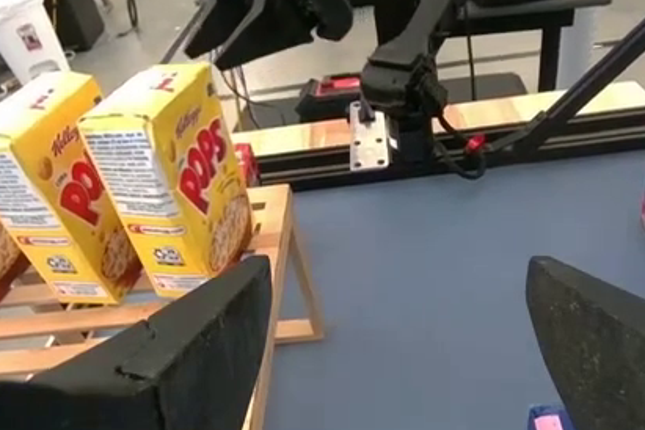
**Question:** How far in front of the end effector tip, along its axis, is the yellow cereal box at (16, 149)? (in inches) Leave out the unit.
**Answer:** 5.3

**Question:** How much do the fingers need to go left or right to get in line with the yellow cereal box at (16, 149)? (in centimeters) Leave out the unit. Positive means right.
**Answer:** -17.2

